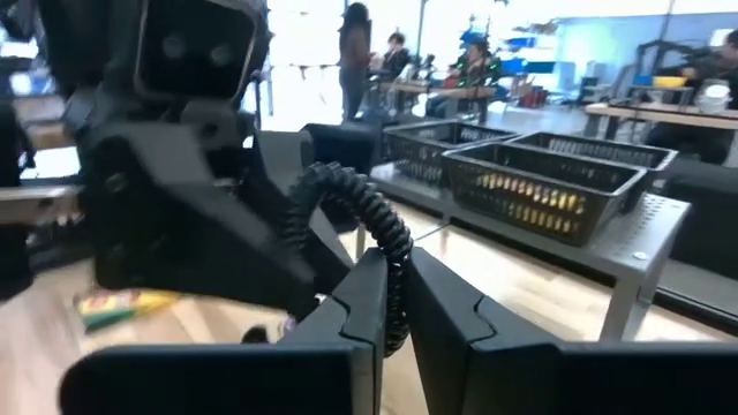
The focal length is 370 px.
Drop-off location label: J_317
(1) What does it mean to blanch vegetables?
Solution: Boil briefly, then chill in ice water
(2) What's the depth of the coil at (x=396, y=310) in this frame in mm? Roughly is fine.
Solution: 100
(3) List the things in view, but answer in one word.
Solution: Baskets
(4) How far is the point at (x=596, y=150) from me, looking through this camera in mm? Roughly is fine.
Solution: 469
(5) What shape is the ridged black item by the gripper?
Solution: It is curved into an arch, like an upside-down U.
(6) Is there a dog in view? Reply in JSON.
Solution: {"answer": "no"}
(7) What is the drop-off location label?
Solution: The drop-off location label is J_317.
